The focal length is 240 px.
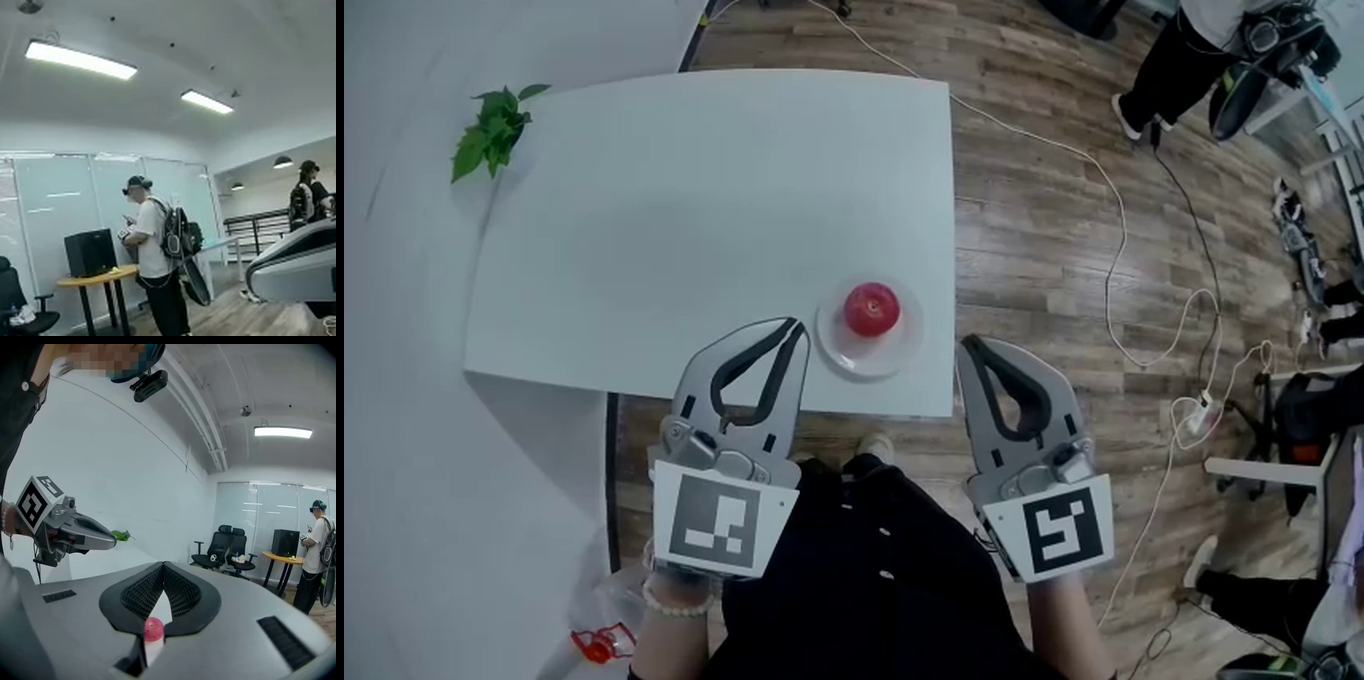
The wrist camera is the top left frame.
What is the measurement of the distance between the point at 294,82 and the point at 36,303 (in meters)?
5.522

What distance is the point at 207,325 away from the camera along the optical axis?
7.058 feet

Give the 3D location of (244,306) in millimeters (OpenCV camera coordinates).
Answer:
(997, 1581, 2528)

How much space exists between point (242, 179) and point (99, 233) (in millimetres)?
4563

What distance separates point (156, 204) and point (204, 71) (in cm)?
314.1

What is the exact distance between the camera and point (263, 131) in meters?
5.060

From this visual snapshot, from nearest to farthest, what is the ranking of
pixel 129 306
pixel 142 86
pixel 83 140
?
pixel 129 306 → pixel 83 140 → pixel 142 86

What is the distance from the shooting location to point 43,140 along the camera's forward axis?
293.0 cm

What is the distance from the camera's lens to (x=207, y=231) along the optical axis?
5019 mm

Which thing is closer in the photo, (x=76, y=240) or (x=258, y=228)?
(x=76, y=240)

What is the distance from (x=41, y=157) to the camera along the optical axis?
282.8cm

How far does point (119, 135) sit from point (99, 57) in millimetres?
1729

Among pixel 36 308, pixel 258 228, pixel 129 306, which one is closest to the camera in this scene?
pixel 36 308

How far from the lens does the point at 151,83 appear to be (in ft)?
13.469

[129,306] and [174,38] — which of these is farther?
[174,38]

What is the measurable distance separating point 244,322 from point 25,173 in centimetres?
303.3

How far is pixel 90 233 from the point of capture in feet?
7.641

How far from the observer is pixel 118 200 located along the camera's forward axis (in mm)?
3498

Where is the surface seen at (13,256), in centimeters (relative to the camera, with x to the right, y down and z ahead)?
(-172.1, 91.2, 213.5)

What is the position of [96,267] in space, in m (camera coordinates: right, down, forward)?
(-0.734, 1.028, 2.243)

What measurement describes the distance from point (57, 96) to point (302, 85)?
4184 mm

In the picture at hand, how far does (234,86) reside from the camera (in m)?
5.012
